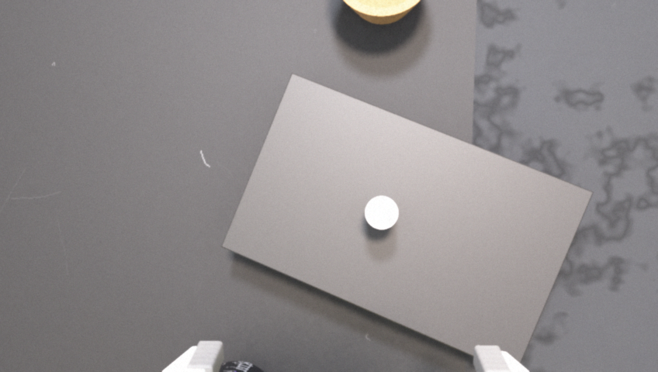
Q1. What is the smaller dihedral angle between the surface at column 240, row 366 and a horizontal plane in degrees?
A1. Around 88 deg

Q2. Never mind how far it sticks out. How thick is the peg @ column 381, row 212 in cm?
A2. Around 1.4 centimeters

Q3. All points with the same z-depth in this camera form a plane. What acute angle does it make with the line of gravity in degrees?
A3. Around 84 deg

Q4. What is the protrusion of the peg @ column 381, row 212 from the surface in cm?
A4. Around 2.3 centimeters

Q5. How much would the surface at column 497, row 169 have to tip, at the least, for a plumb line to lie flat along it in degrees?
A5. Around 90 deg

